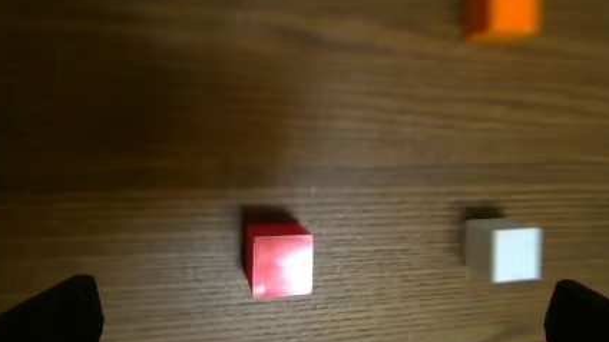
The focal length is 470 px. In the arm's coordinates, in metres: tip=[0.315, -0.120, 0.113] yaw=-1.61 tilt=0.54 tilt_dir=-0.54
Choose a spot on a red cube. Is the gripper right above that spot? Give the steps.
Red cube: at (278, 242)
Where the gripper would land: (249, 211)
Error right in the image ≈ 0.009 m
Error up in the image ≈ -0.009 m
Image right, in the arm's axes = (cos(yaw), sin(yaw)) = (cos(-1.61), sin(-1.61)) = (-0.039, -0.999)
Image up, in the arm's axes = (-sin(yaw), cos(yaw)) = (0.999, -0.039)
Move = error right × image right + error up × image up = 0.009 × (-0.039, -0.999) + (-0.009) × (0.999, -0.039) = (-0.009, -0.009) m
New position = tip + move = (0.315, -0.120) + (-0.009, -0.009) = (0.306, -0.129) m
Length of the move = √((-0.009)² + (-0.009)²) = 0.013 m
Lined up (within 0.02 m)? 0.013 < 0.02, so yes
